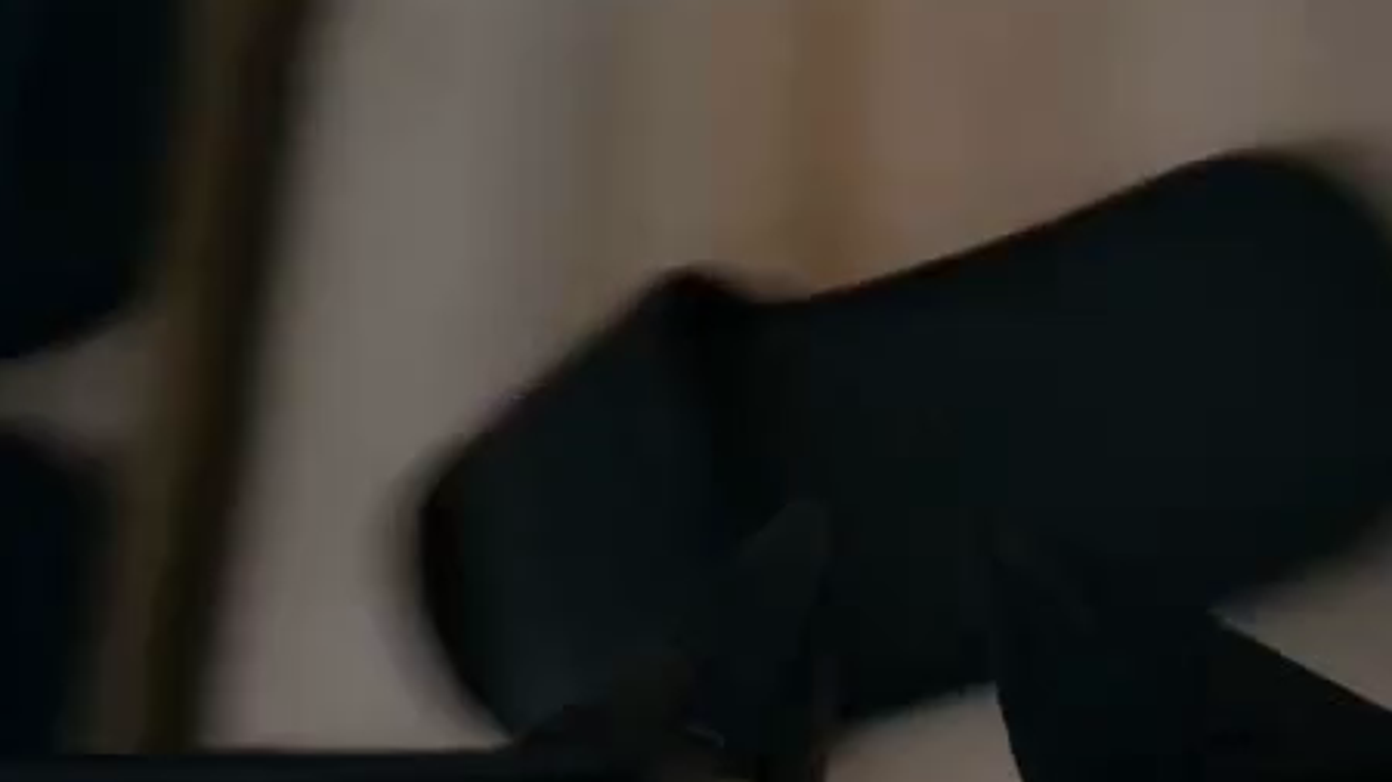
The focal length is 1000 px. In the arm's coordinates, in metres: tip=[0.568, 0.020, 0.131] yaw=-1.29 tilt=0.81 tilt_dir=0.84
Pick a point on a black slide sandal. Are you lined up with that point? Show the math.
Black slide sandal: at (1062, 462)
Where the gripper would land, going straight down: (1157, 626)
Offset right in the image: about -0.012 m
Offset up in the image: about 0.034 m
Image right, in the arm's axes = (cos(yaw), sin(yaw)) = (cos(-1.29), sin(-1.29)) = (0.277, -0.961)
Image up, in the arm's axes = (-sin(yaw), cos(yaw)) = (0.961, 0.277)
Move = offset right * image right + offset up * image up = -0.012 * (0.277, -0.961) + 0.034 * (0.961, 0.277) = (0.029, 0.021) m
Target = tip + move = (0.568, 0.020) + (0.029, 0.021) = (0.597, 0.041) m
Length of the move = sqrt(0.029^2 + 0.021^2) = 0.036 m
Lined up (within 0.02 m)? 0.036 >= 0.02, so no
